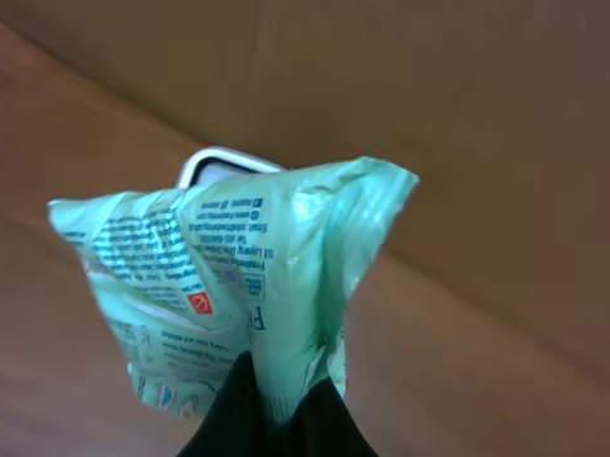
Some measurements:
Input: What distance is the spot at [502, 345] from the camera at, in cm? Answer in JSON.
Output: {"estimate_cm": 40.7}
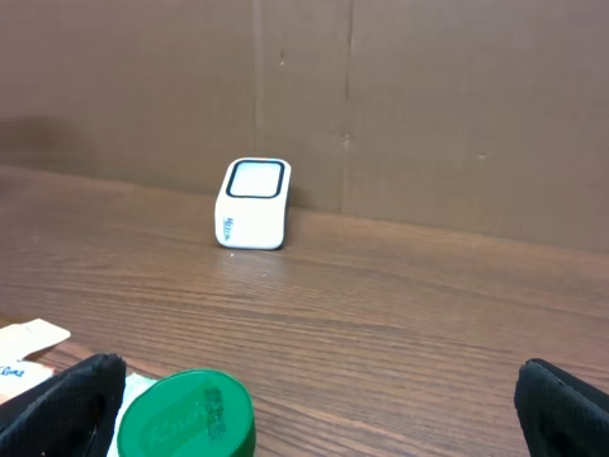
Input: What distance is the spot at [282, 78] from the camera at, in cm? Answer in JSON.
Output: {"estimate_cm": 60.4}
